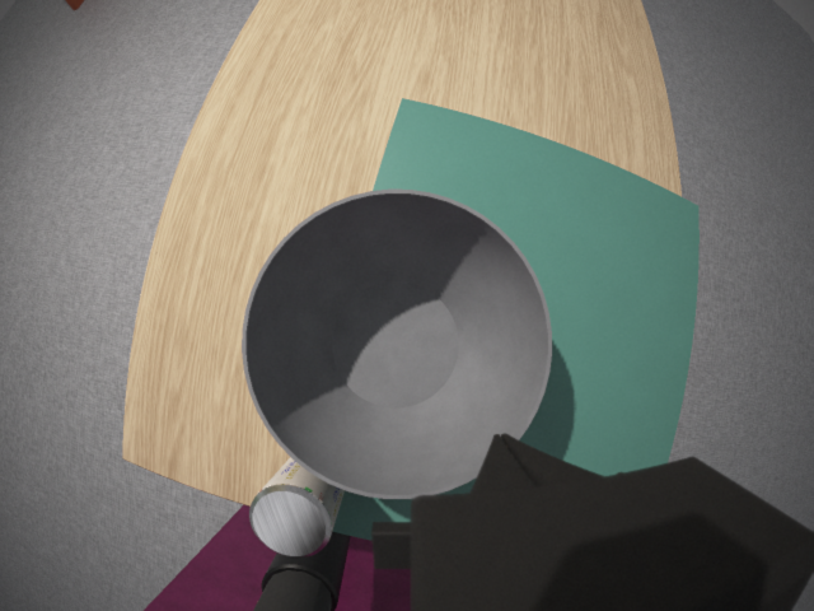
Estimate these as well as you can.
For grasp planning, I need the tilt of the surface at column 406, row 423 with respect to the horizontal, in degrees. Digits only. 55
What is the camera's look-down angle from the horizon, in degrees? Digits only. 83
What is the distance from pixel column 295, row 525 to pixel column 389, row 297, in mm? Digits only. 231
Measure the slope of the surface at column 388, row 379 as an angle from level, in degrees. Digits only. 0
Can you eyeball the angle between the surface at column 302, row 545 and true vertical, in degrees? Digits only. 90
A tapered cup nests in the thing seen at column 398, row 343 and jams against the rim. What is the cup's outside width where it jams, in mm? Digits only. 226
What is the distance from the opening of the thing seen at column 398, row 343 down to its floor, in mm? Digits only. 110
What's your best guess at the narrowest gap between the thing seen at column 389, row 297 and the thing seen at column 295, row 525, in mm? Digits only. 14
